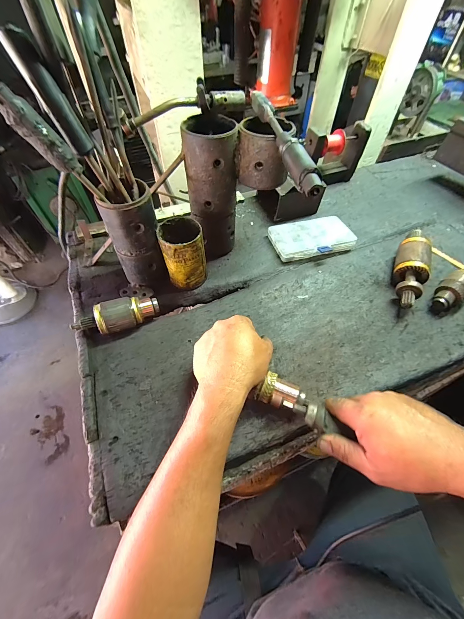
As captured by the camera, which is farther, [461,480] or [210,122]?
[210,122]

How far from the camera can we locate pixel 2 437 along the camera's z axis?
1094 mm

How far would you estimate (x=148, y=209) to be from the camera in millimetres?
404

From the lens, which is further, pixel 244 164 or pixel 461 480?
pixel 244 164

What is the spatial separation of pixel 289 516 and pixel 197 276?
3.225ft

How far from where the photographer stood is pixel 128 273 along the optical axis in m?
0.48

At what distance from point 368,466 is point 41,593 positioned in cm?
119.3

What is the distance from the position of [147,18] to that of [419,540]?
3.581 feet

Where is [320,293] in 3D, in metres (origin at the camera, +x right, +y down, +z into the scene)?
(0.175, -0.031, 0.516)

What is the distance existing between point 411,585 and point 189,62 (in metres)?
1.01

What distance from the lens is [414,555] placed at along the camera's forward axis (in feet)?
1.45

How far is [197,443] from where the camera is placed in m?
0.28

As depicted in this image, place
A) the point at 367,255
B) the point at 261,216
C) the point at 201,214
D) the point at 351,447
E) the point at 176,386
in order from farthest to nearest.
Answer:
the point at 261,216, the point at 367,255, the point at 201,214, the point at 176,386, the point at 351,447

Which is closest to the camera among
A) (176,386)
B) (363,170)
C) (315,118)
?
(176,386)

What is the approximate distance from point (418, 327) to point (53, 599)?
132.7 cm

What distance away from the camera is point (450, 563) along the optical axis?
889 millimetres

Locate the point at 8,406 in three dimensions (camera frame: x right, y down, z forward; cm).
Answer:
(-101.5, 44.1, 117.9)

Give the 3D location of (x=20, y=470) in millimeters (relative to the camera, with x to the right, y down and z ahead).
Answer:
(-835, 635, 1028)

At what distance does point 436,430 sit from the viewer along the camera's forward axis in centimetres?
26.4

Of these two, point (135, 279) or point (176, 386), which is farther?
point (135, 279)

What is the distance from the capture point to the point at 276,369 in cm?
42.6

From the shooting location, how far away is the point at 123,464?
338 millimetres

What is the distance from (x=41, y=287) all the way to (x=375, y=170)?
6.074 feet
